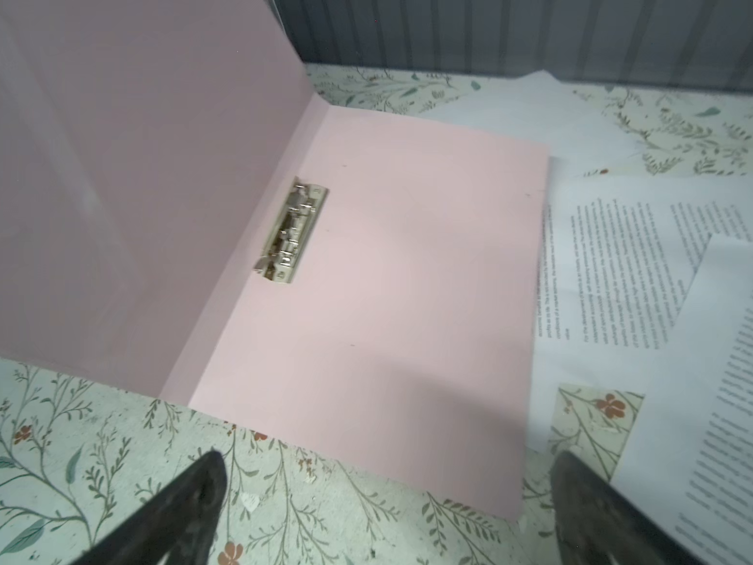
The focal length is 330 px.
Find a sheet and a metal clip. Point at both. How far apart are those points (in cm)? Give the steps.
Sheet: at (744, 467), depth ~ 18.6 cm
Metal clip: at (275, 265), depth ~ 26.4 cm
Offset across the image ~ 31.5 cm
Depth offset = 26.4 - 18.6 = 7.8 cm
Straight-line distance = sqrt(offset across the image**2 + depth offset**2) = sqrt(31.5**2 + 7.8**2) = 32.5 cm
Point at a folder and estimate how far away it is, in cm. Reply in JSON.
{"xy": [317, 292], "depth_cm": 25.4}
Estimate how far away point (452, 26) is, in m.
0.513
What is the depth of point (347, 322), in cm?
24.6
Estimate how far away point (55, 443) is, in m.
0.280
